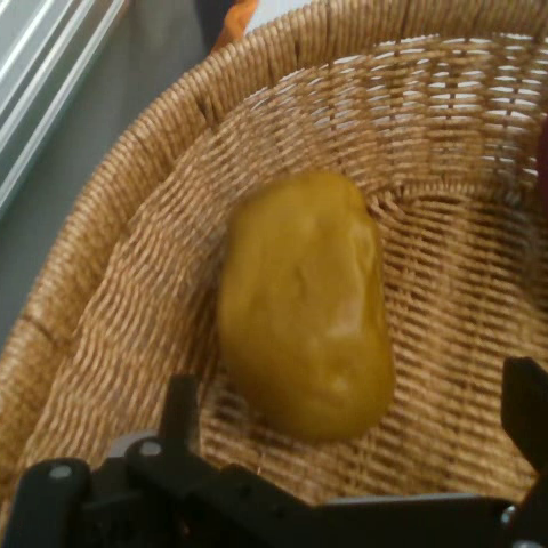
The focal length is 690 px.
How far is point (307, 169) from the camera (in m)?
0.28
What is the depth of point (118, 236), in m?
0.23
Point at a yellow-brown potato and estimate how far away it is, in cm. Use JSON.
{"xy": [307, 301], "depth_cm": 21.3}
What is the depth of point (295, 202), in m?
0.23
